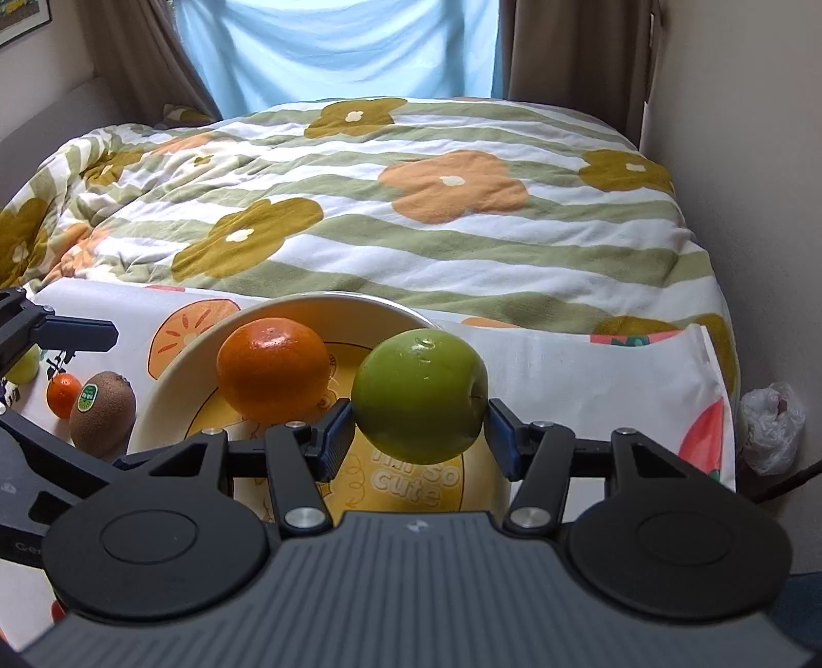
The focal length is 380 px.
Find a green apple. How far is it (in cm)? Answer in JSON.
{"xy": [419, 394], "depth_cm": 11.9}
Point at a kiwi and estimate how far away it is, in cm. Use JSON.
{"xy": [103, 411], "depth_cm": 17.8}
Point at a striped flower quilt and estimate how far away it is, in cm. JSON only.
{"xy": [411, 205], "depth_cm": 65.8}
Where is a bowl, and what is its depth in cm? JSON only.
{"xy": [169, 380], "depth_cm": 19.1}
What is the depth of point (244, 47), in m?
1.154
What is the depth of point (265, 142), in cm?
94.6
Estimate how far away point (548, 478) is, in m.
0.070
